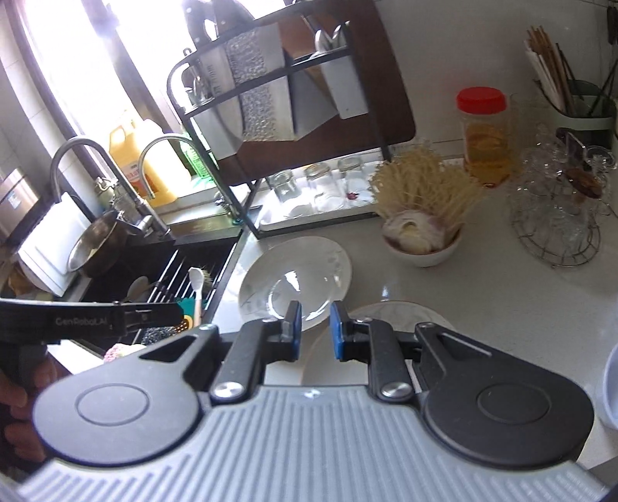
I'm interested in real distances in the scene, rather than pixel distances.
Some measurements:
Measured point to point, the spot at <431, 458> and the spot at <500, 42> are 59.1 centimeters apart.
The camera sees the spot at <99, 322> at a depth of 12.5 centimeters.
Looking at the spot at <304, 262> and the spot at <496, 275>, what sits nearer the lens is the spot at <496, 275>.
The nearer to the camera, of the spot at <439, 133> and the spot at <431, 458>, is the spot at <431, 458>.
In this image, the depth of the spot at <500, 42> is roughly 33.9 centimeters.
